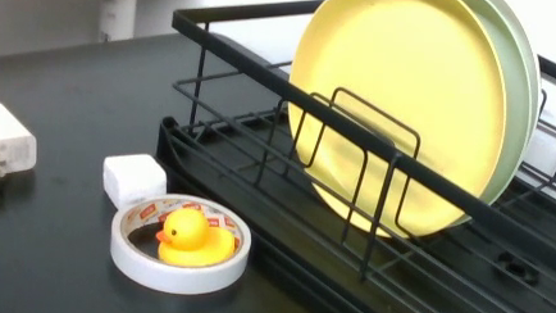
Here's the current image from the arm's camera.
Measure the width of the tape roll from the image. Measure in mm. Leave out the unit.
90

What distance is the tape roll from the camera at in mm? Leave out the unit.
496

